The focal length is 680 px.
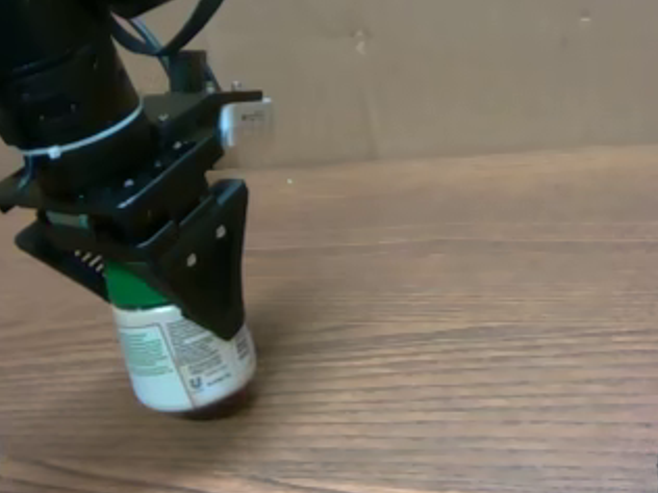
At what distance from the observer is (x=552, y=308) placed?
0.410 meters

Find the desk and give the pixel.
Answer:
(619,321)

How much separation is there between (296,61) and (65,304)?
29.6cm

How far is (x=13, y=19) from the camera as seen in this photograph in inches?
9.92

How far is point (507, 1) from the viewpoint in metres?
0.549

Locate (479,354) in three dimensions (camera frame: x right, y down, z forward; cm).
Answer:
(8.6, 6.1, 38.8)

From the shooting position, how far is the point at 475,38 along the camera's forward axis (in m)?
0.573

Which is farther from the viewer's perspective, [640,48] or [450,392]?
[640,48]

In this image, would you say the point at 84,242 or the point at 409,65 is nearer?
the point at 84,242

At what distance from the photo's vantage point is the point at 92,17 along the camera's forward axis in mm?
273

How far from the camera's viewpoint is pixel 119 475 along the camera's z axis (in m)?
0.361

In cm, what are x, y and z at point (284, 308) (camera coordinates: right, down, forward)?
(-3.0, 4.2, 46.3)

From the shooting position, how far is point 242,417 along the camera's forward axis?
0.381m

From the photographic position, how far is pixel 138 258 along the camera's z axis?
0.289 m

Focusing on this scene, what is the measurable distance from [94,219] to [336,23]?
1.238 ft

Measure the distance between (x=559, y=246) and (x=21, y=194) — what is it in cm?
34.0

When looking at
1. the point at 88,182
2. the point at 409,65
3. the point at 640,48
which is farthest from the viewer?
the point at 409,65

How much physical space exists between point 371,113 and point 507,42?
14.0 centimetres
